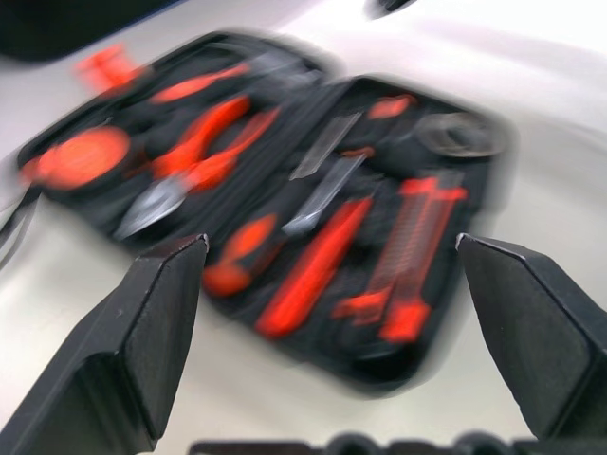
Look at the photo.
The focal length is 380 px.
**Question:** How far into the scene is the surface at (247,413), counting from the camera? Report lengths in inches. Digits only.
**Answer:** 7.1

**Question:** From where the camera stands, is the surface at (502,277) or the surface at (373,314) closer?
**Answer:** surface at (502,277)

**Question:** Which one is closer to the lens, the surface at (25,331) or the surface at (121,383), in this image?
**Answer:** surface at (121,383)

**Question:** What's the depth of the surface at (72,336) in this frame? Report lengths in inches. Digits only.
**Answer:** 2.4

